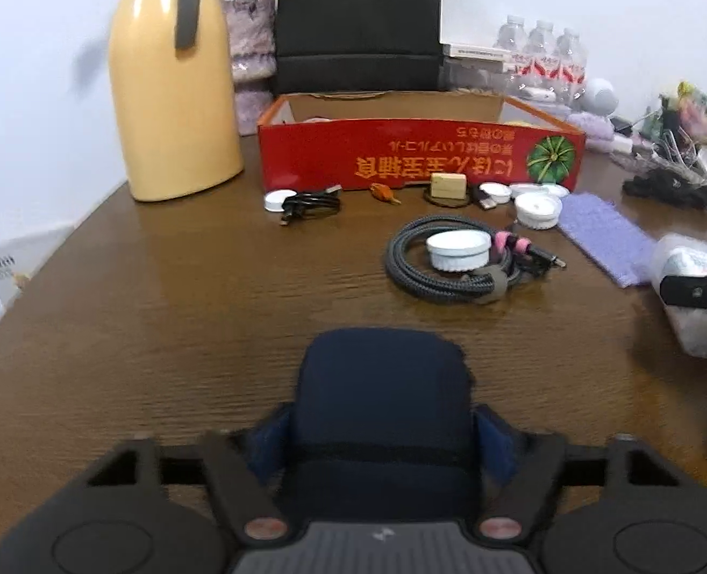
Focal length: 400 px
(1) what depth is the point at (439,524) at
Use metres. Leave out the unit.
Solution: 0.057
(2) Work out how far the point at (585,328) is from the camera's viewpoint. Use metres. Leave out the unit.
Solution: 0.206
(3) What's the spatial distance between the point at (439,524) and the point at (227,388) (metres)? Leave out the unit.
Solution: 0.147
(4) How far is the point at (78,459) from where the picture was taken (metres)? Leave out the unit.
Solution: 0.145
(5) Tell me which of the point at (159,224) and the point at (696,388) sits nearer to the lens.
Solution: point at (696,388)
